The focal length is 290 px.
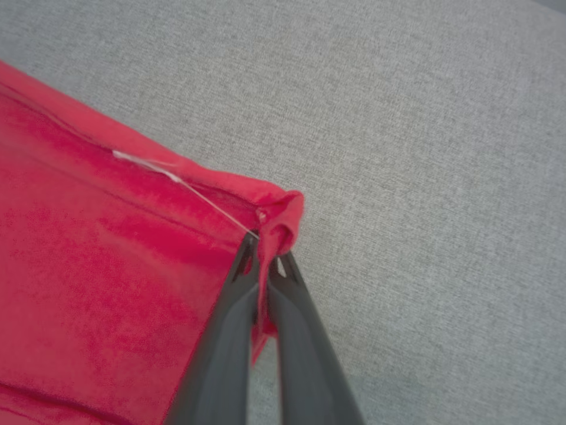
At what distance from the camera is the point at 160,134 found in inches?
6.00

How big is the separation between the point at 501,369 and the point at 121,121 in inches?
9.39

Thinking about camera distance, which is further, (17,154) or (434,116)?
(434,116)

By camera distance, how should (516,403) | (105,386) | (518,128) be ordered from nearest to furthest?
(105,386) → (516,403) → (518,128)

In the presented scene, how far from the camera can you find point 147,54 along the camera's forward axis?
0.527 feet

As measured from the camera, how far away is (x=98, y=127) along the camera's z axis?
5.54 inches

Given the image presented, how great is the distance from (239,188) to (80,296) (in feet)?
0.31

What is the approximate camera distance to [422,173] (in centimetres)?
16.6

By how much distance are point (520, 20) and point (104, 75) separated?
28.0cm

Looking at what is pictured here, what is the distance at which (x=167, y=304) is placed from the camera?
13.6 cm

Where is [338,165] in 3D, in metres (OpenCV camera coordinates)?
(0.030, -0.025, 0.161)

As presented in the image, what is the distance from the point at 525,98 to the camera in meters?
0.19

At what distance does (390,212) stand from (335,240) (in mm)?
34

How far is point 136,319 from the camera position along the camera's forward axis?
133 mm

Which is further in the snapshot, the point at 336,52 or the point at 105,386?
the point at 336,52

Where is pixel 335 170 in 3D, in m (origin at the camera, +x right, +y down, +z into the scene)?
(0.028, -0.023, 0.160)

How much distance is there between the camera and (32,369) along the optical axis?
12.4cm

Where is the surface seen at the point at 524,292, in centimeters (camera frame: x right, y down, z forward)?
(12.7, 4.2, 16.2)

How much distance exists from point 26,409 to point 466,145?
0.27 metres

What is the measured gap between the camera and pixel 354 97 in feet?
0.56

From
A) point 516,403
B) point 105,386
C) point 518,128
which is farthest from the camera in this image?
point 518,128

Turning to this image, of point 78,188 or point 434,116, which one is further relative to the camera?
point 434,116

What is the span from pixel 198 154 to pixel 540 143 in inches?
7.90
